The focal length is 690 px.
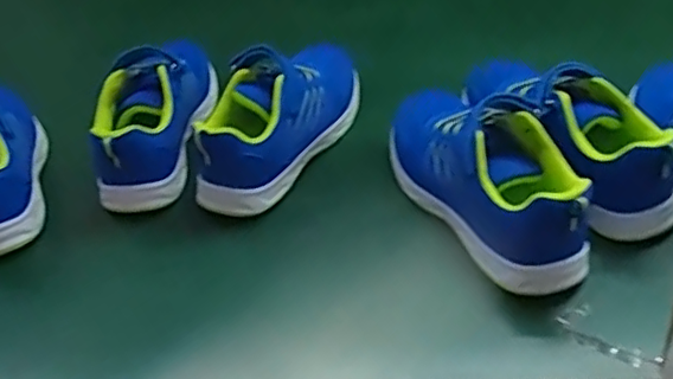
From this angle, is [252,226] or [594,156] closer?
[594,156]

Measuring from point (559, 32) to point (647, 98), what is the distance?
0.515 meters

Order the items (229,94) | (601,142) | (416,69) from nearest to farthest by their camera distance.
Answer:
1. (601,142)
2. (229,94)
3. (416,69)

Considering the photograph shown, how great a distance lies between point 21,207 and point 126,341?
0.158 meters

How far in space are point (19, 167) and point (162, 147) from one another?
0.124 m

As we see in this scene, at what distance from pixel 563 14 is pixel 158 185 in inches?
29.53

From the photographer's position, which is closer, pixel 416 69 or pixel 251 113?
pixel 251 113

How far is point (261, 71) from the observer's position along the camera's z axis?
639 mm

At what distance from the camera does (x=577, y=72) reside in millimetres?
556

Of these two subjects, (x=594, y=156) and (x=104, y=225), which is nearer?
(x=594, y=156)

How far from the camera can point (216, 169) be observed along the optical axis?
1.871ft

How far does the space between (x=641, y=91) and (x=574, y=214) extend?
22.6 centimetres

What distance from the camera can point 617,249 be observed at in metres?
0.524

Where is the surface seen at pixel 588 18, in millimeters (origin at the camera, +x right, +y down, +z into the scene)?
(397, -270, 1085)

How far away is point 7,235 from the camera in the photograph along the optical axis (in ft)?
1.901

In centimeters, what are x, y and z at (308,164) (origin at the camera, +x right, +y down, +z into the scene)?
(-2.6, -2.4, 63.8)

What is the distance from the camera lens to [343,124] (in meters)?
0.664

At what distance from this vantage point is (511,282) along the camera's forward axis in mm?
497

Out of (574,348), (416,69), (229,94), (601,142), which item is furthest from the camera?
(416,69)

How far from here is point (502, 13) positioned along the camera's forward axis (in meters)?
1.062

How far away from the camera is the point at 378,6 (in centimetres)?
109.1

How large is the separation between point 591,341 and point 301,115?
30.1 cm

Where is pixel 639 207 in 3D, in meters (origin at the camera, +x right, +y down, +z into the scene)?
(0.225, 0.014, 0.512)
